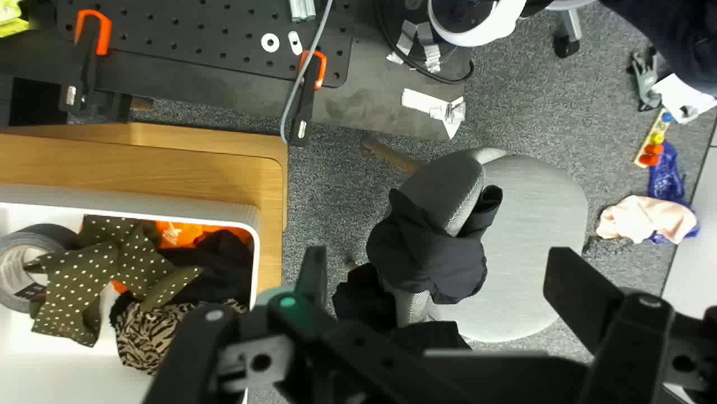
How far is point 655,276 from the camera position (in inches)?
63.36

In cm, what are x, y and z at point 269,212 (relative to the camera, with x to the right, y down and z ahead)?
(-14.5, 1.2, 65.2)

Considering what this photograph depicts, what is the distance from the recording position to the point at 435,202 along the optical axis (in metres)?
0.65

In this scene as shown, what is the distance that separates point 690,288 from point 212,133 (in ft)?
5.82

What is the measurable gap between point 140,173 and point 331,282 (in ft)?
2.93

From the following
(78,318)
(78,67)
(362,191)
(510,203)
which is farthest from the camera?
(362,191)

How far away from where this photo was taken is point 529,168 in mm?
919

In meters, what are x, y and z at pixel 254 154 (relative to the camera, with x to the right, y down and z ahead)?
(-0.325, -0.155, 1.262)

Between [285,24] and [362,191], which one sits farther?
[362,191]

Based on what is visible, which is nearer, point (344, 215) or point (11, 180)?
point (11, 180)

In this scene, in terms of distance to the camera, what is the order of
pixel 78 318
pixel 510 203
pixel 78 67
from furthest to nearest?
pixel 510 203 → pixel 78 318 → pixel 78 67

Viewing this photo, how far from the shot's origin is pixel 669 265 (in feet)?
5.28

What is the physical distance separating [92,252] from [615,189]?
1.60 meters

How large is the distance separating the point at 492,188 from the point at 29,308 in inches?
26.63

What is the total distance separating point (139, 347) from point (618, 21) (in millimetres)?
1610

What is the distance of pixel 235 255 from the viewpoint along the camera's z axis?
59.5 centimetres

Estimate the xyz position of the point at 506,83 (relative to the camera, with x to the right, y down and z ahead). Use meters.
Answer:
(0.477, -0.397, 1.345)

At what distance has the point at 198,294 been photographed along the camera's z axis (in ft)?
1.99

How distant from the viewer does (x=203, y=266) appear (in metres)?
0.59

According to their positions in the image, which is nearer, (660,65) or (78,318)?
(78,318)

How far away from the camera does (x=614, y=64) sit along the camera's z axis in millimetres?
1384

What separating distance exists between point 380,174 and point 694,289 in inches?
49.16

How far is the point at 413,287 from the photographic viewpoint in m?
0.56
